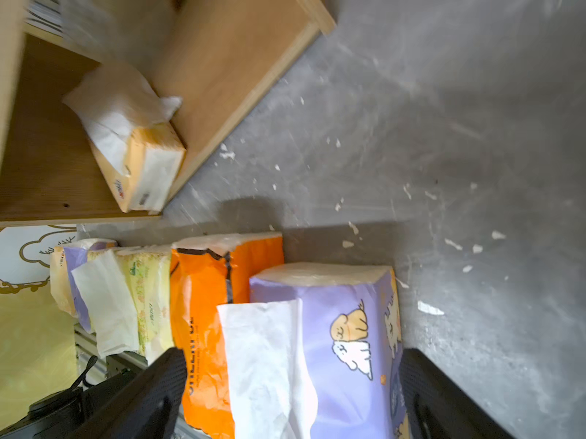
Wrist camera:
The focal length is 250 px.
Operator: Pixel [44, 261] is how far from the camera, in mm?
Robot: It's about 543 millimeters away.
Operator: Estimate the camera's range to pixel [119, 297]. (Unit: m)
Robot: Roughly 0.304 meters.
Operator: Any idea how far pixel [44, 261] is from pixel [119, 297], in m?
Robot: I'd say 0.417 meters.
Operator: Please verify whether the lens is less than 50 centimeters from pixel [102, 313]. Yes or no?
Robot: yes
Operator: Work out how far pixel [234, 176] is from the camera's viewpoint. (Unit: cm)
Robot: Roughly 27.3 centimeters from the viewpoint.
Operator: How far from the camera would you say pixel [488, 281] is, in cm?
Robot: 15.7 centimeters.
